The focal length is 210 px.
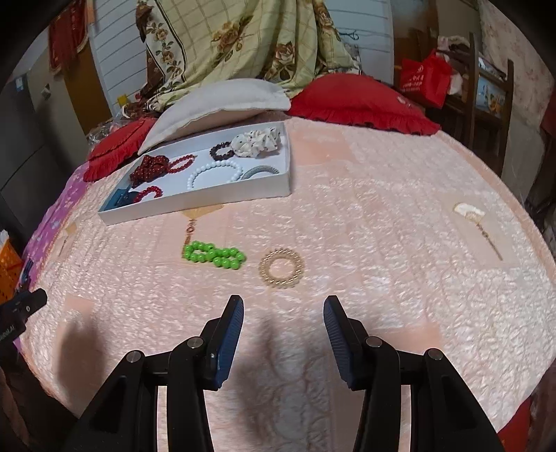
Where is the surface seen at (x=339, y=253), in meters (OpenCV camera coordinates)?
(0.058, 0.007, 0.201)

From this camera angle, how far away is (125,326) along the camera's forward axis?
17.4 cm

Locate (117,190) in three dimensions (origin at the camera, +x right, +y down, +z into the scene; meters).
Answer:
(-0.307, -0.106, 0.310)

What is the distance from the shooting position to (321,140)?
0.357 meters

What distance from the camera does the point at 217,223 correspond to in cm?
25.0

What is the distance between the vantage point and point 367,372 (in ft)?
0.202

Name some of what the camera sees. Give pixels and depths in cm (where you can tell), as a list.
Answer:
- white tray [195, 205]: 27.1 cm
- pillows [222, 104]: 40.7 cm
- green bead bracelet [213, 256]

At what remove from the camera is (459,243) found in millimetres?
185

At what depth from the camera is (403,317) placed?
15.1 cm

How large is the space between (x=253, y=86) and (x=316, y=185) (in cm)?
36.8

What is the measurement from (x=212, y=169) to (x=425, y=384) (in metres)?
0.373

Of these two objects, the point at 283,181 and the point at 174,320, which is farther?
the point at 283,181

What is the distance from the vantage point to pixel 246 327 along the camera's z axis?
0.166 metres

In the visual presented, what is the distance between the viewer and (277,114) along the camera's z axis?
46.7 centimetres

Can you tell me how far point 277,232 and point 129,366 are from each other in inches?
7.52

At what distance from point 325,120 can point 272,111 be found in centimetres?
16.0

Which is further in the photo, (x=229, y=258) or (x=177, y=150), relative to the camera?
(x=177, y=150)

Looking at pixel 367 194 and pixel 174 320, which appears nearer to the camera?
pixel 174 320
